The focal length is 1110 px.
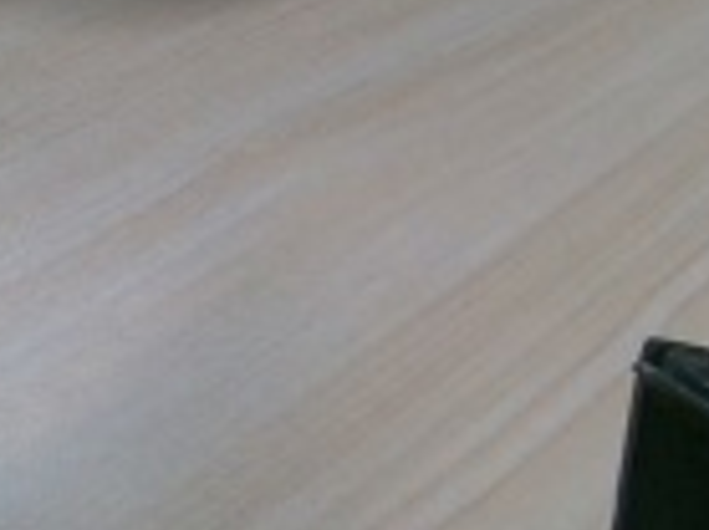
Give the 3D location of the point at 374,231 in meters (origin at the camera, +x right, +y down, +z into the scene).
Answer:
(0.002, -0.005, 0.188)

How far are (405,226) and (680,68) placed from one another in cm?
8.4

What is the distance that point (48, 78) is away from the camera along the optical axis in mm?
175

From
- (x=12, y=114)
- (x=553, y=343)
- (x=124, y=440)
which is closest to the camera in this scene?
(x=124, y=440)

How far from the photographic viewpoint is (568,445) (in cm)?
18.1

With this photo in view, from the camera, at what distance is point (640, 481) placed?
0.325ft

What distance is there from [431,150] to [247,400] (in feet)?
0.212

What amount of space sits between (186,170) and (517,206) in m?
0.061

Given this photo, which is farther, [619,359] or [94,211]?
[619,359]

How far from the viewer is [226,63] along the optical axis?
0.635 feet

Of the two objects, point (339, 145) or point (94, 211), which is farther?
point (339, 145)

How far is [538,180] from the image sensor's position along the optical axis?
0.210 metres

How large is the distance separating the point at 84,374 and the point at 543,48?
0.400ft

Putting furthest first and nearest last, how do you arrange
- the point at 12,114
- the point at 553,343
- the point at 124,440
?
the point at 553,343 > the point at 12,114 > the point at 124,440

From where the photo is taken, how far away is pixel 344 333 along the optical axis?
17.4 centimetres

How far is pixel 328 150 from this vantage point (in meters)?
0.193

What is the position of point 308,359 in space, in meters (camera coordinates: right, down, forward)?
(-0.007, 0.014, 0.168)

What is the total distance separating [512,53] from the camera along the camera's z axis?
226 mm

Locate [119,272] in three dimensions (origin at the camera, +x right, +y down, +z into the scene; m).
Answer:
(-0.035, 0.001, 0.162)

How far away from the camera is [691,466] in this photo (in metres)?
0.092

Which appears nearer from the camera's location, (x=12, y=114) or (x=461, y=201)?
(x=12, y=114)

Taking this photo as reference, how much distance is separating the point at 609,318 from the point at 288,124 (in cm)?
6.3
